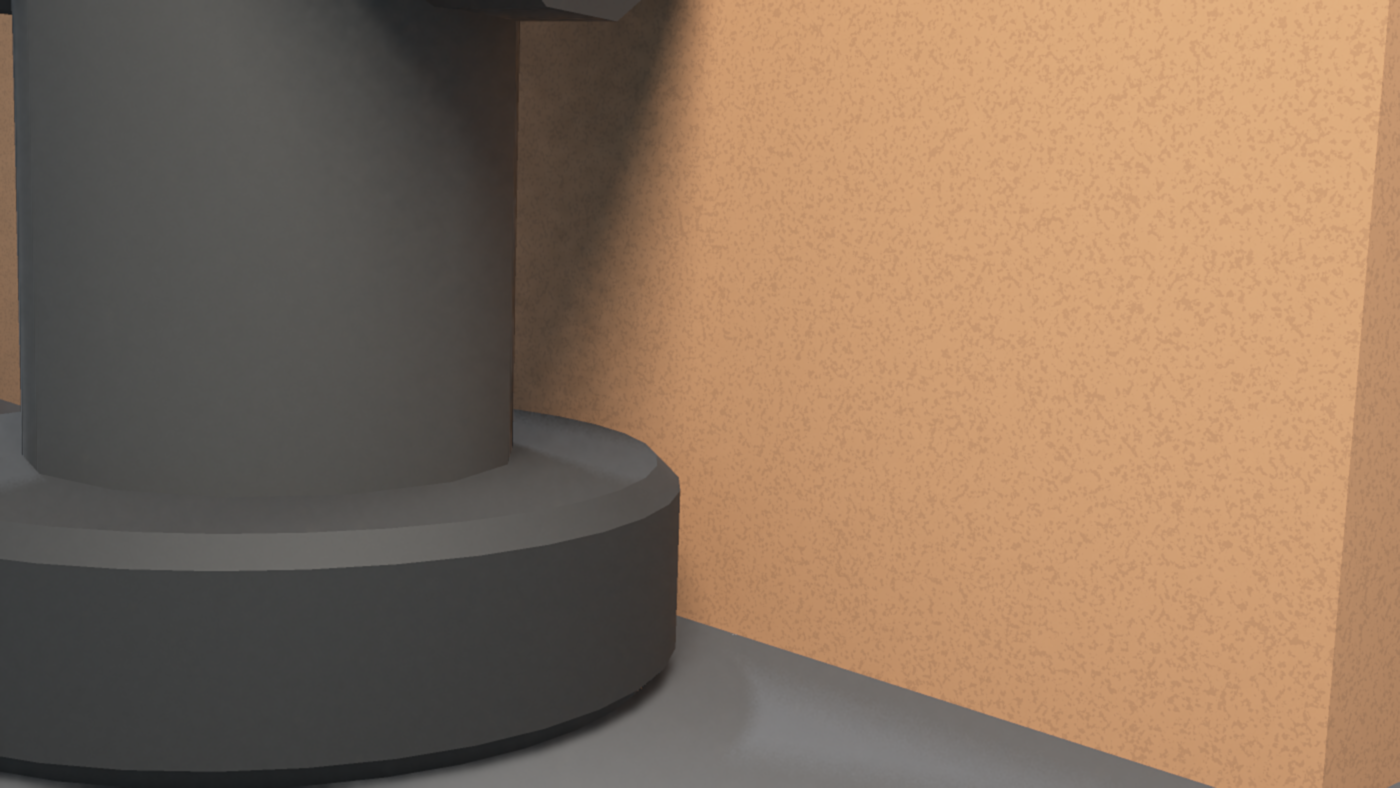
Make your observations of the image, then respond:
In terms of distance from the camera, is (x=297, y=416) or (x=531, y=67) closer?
(x=297, y=416)

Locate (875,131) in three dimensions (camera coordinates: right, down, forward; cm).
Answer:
(2.9, -4.3, 28.3)

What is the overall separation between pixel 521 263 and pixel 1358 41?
18.0 centimetres

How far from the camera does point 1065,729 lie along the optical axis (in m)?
0.26

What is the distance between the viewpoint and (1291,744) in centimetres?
23.6

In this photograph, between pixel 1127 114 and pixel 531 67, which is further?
pixel 531 67

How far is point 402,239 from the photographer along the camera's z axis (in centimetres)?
25.6

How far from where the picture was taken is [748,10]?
0.30m

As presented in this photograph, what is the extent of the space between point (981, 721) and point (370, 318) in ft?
0.37

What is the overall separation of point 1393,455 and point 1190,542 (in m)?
0.03

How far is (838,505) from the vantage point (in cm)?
29.5

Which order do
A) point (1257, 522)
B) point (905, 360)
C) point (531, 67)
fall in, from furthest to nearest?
point (531, 67)
point (905, 360)
point (1257, 522)

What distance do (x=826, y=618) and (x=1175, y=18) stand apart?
0.12 meters

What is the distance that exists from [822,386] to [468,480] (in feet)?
0.21

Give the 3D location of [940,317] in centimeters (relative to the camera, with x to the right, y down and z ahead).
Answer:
(3.8, -1.2, 27.6)

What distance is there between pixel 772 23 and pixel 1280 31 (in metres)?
0.10

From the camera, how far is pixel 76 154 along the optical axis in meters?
0.25

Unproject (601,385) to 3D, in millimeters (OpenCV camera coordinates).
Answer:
(-19, -2, 339)

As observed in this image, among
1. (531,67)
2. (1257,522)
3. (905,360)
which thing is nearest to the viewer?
(1257,522)

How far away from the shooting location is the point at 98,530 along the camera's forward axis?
22.8 cm

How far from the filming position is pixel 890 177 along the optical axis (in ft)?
0.92

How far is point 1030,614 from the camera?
26.7cm
